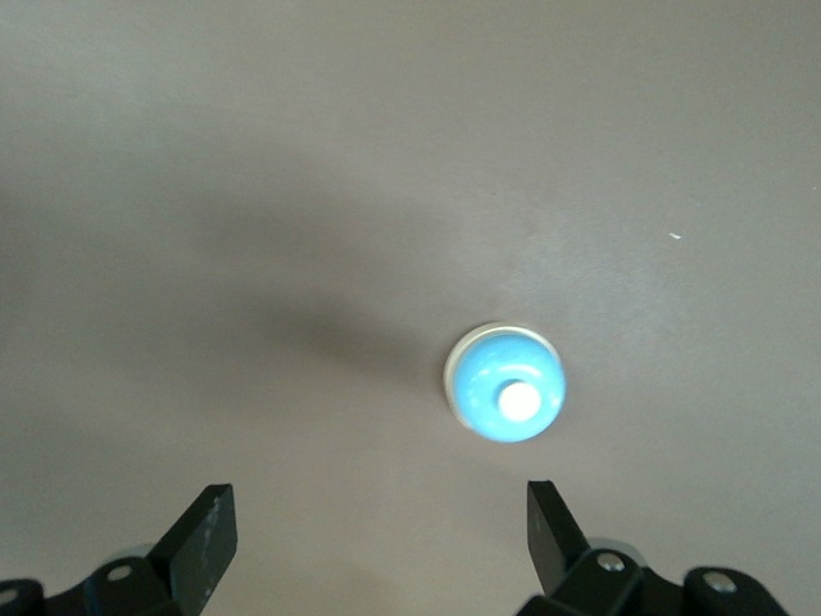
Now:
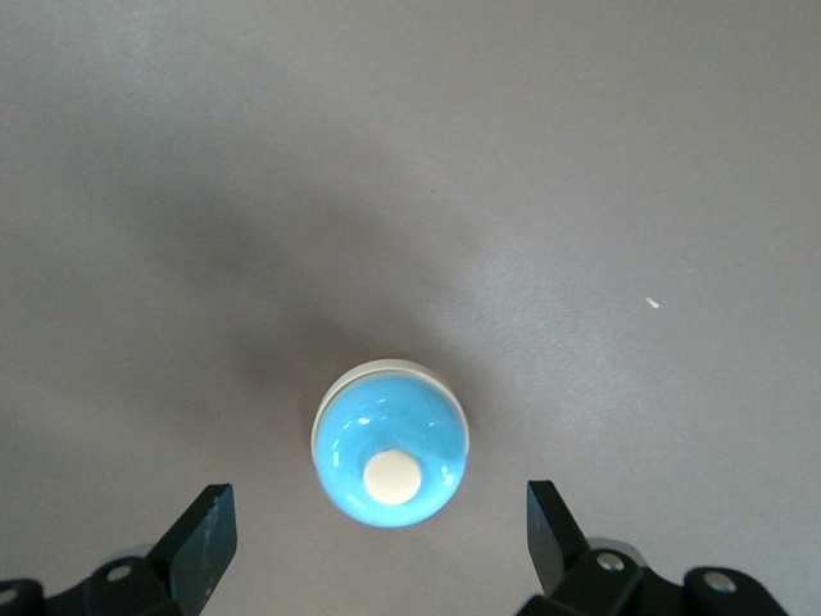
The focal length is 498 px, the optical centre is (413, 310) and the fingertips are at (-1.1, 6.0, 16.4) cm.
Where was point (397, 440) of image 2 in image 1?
[515, 378]
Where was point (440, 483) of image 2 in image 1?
[551, 401]
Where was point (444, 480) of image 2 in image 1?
[553, 399]
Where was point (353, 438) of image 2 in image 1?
[484, 384]
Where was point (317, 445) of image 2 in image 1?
[456, 396]
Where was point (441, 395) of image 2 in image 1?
[535, 340]
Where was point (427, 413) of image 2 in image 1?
[530, 354]
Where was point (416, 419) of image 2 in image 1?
[524, 359]
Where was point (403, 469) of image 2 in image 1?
[526, 395]
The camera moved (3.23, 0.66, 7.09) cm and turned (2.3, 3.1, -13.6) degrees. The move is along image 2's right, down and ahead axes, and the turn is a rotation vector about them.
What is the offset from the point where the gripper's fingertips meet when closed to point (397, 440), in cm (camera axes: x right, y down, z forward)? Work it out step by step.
Match in image 1: (515, 378)
Lens distortion: small
Corrected for the turn = (515, 378) rotated by (-2.3, -3.1, 13.6) degrees = (467, 417)
Shift in x = 467 − 397 = 70 px
Pixels from centre = 467 − 413 = 54 px
Depth = (focal length × move right − pixels from centre × move ahead) / shift = (498 × 3.23 − 54 × 7.09) / 70 = (1608.54 − 382.86) / 70 = 1225.68 / 70 = 17.5 cm
Right of the camera = (x − centre x) × depth / focal length = (397 − 413) × 17.5 / 498 = -0.6 cm
Down from the camera = (y − centre y) × depth / focal length = (440 − 310) × 17.5 / 498 = 4.6 cm
From the fingertips = (right, down, depth) − fingertips = (-0.6, 4.6, 17.5) − (-1.1, 6.0, 16.4) = (0.5, -1.4, 1.1) cm
Would the fingertips close on that exact spot? maybe
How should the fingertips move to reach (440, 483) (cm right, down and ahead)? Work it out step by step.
Match in image 1: (551, 401)
Lens distortion: small
Corrected for the turn = (551, 401) rotated by (-2.3, -3.1, 13.6) degrees = (496, 447)
Shift in x = 496 − 440 = 56 px
Pixels from centre = 496 − 413 = 83 px
Depth = (focal length × move right − pixels from centre × move ahead) / shift = (498 × 3.23 − 83 × 7.09) / 56 = (1608.54 − 588.47) / 56 = 1020.07 / 56 = 18.2 cm
Right of the camera = (x − centre x) × depth / focal length = (440 − 413) × 18.2 / 498 = 1.0 cm
Down from the camera = (y − centre y) × depth / focal length = (483 − 310) × 18.2 / 498 = 6.3 cm
From the fingertips = (right, down, depth) − fingertips = (1.0, 6.3, 18.2) − (-1.1, 6.0, 16.4) = (2.1, 0.3, 1.8) cm
Would the fingertips close on that exact spot? no
